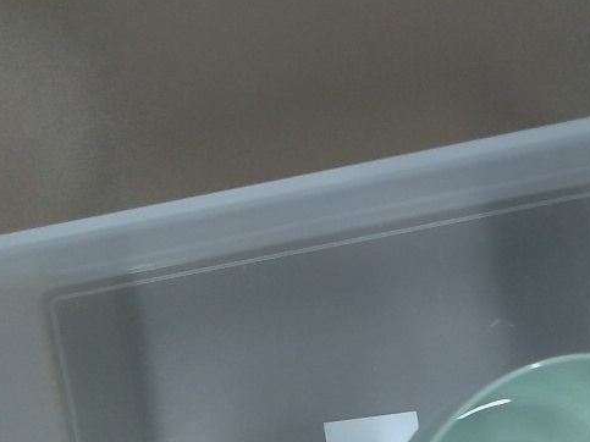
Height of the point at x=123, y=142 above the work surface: 0 millimeters
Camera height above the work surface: 277 millimeters
